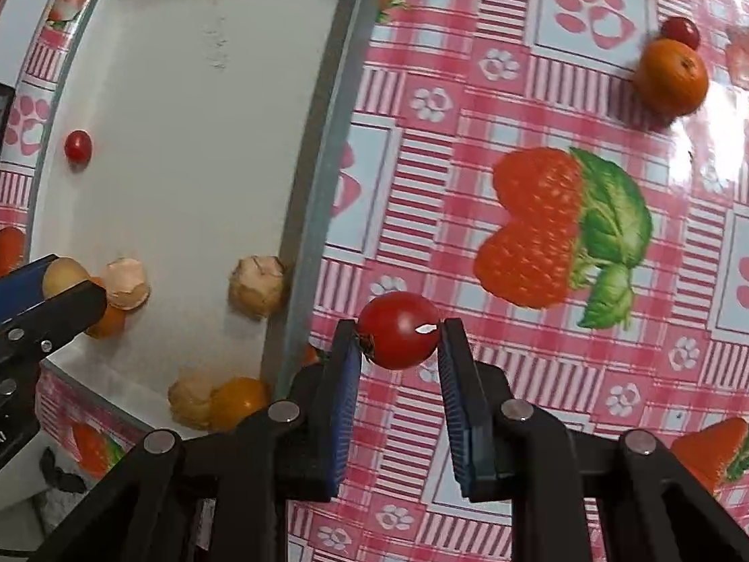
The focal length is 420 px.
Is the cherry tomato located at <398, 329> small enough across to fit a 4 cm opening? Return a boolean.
true
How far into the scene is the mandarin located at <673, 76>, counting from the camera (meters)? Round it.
roughly 0.15 m
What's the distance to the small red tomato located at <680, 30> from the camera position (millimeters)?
roughly 163 mm
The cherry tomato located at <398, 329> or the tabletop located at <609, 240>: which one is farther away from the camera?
the tabletop
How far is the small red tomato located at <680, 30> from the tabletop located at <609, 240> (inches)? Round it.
roughly 5 in
